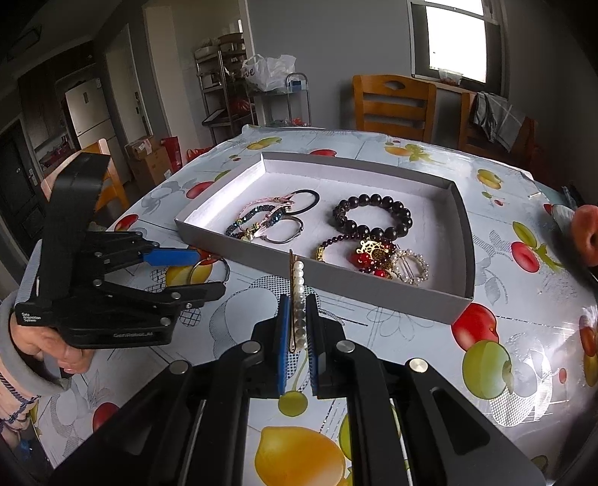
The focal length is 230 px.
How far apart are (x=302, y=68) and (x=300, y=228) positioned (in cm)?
123.1

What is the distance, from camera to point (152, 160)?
5.241 ft

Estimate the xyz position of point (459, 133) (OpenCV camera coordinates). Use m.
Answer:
(0.730, -0.498, 0.784)

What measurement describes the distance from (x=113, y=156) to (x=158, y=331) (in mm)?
3495

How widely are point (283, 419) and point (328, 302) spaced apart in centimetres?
9.9

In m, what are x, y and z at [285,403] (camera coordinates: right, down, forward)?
(-0.009, 0.105, 0.126)

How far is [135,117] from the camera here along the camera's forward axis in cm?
221.9

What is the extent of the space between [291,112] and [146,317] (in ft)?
4.33

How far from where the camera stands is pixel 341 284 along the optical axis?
0.17m

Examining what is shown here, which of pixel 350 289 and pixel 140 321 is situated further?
pixel 350 289

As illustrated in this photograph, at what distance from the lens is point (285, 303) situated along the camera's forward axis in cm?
10.9

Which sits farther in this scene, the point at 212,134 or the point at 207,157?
the point at 212,134

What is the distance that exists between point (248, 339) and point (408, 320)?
0.413ft

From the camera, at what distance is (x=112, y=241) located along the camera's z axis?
0.16 meters

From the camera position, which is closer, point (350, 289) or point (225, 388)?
point (225, 388)

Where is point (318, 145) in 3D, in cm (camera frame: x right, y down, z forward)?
(4.1, -20.3, 45.5)

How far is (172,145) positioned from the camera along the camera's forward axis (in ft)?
5.94

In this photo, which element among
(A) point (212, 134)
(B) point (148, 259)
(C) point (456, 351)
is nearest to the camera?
(C) point (456, 351)

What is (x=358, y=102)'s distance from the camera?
963 millimetres

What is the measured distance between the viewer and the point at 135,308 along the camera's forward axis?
0.12 m

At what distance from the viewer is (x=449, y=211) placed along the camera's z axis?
0.792ft

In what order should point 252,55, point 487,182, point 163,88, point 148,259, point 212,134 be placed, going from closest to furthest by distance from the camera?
point 148,259 < point 487,182 < point 252,55 < point 163,88 < point 212,134

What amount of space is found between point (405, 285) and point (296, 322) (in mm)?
80
